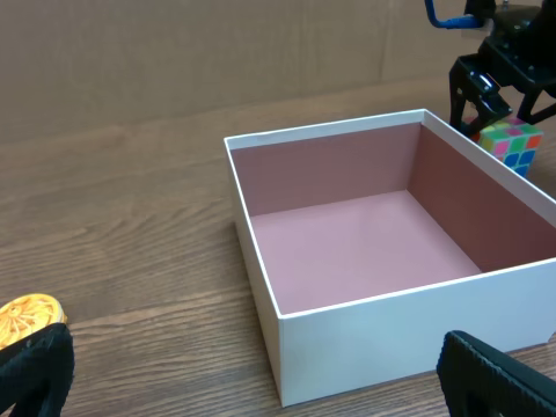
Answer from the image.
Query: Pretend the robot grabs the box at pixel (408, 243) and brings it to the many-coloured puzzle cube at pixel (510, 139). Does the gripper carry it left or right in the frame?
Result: Right.
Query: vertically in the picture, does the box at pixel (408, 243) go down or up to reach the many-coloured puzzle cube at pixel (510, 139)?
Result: Up.
